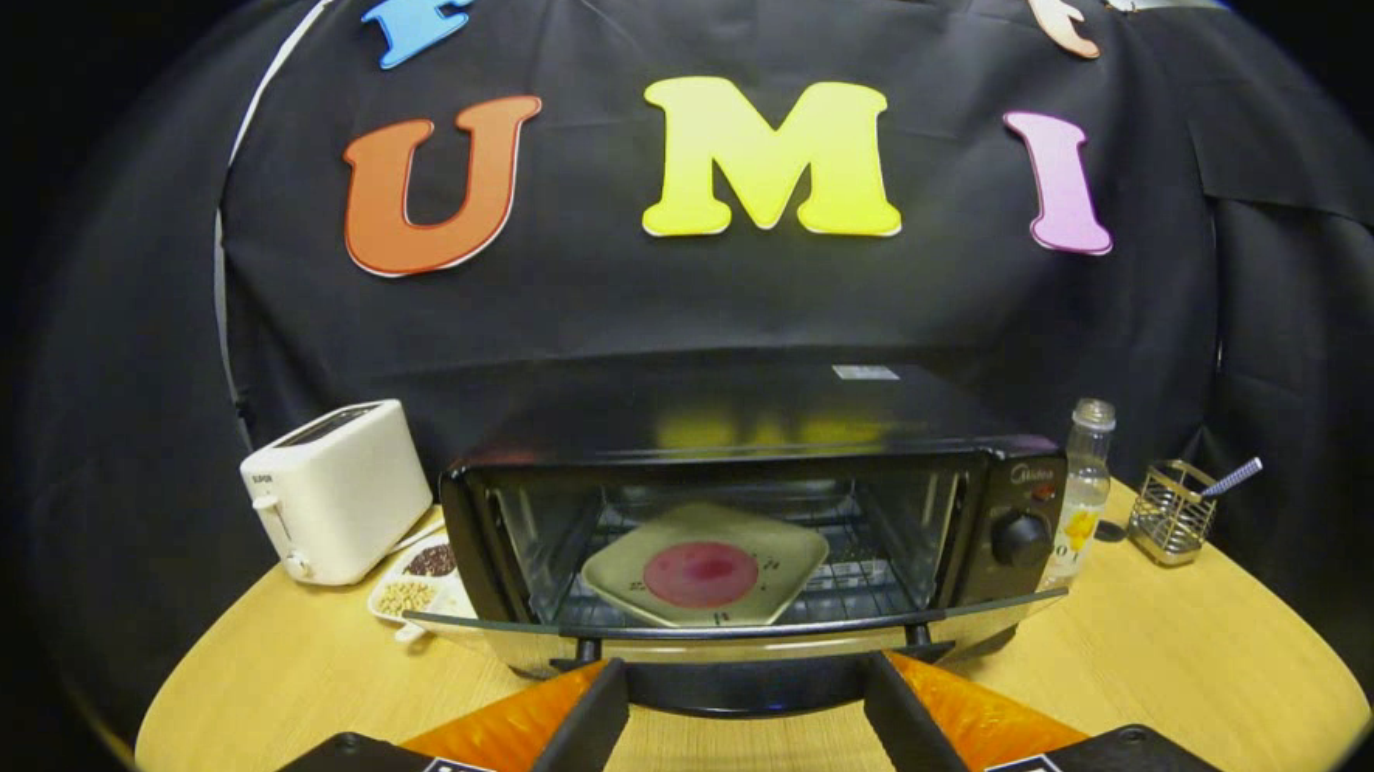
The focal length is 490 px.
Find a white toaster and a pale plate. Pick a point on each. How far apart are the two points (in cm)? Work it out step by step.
White toaster: at (340, 490), depth ≈ 35.0 cm
Pale plate: at (788, 549), depth ≈ 34.6 cm
Difference across the image ≈ 41.6 cm
Depth difference = 35.0 - 34.6 = 0.4 cm
Distance = √(difference across the image² + depth difference²) = √(41.6² + 0.4²) = 41.6 cm
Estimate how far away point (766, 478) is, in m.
0.21
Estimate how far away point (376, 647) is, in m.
0.29
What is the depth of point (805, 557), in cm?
33.7
